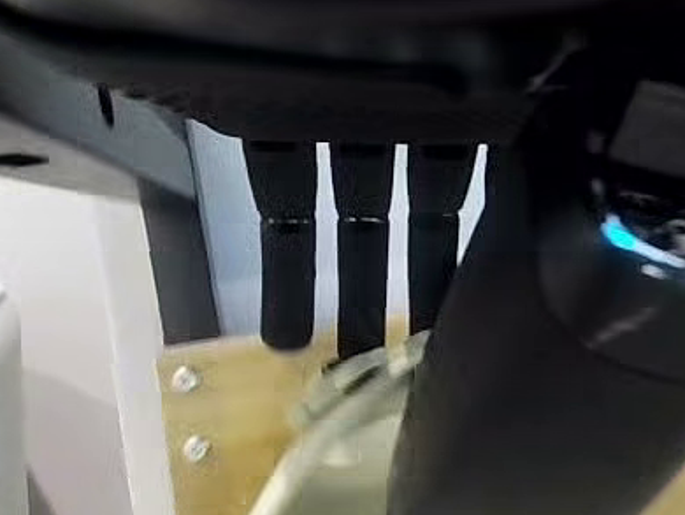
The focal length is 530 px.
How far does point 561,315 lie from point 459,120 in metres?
0.029

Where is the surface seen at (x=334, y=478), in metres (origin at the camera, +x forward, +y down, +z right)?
(0.153, 0.063, -0.002)

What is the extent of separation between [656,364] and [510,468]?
24 mm

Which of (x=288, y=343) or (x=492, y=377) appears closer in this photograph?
(x=492, y=377)

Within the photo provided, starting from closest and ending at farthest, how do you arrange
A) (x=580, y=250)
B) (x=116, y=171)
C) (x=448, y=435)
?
1. (x=580, y=250)
2. (x=448, y=435)
3. (x=116, y=171)

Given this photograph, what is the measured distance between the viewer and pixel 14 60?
74mm

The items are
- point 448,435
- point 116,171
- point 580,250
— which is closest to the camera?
point 580,250

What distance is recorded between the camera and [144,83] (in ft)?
0.216

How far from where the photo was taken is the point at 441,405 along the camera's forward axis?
0.239 ft

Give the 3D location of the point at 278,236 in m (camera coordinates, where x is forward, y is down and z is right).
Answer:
(0.152, -0.006, -0.018)

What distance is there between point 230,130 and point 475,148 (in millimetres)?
43

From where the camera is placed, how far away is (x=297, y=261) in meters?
0.158

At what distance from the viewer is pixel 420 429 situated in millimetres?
80

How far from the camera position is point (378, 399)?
14.3 cm

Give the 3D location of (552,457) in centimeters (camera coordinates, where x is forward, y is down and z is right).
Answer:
(6.4, 2.4, 2.6)

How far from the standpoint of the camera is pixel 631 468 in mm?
61

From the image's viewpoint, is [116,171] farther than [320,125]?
Yes

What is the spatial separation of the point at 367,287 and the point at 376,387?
2.9 cm

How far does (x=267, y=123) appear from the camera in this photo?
0.077m

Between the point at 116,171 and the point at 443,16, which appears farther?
the point at 116,171

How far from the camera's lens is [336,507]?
0.514ft

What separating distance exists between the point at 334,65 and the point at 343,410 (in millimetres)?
111
